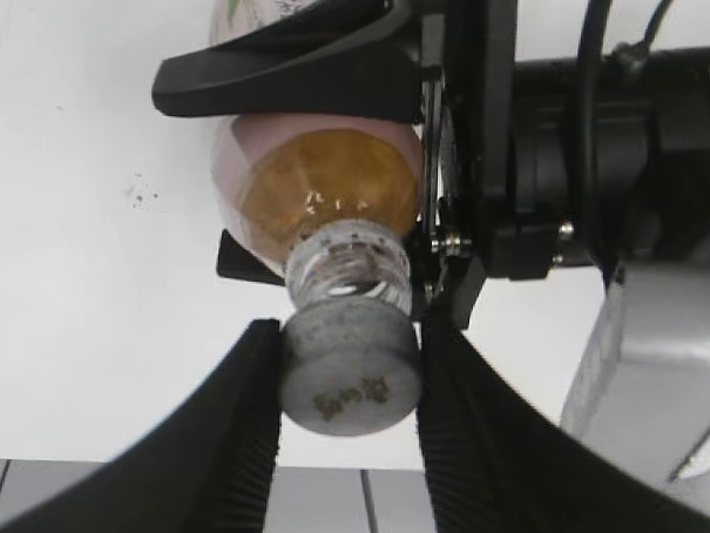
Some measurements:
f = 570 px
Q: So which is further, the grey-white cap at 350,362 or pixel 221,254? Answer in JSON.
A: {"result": "pixel 221,254"}
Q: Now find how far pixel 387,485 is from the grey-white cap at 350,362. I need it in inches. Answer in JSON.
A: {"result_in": 21}
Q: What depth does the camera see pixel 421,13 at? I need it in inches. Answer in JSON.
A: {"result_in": 5}
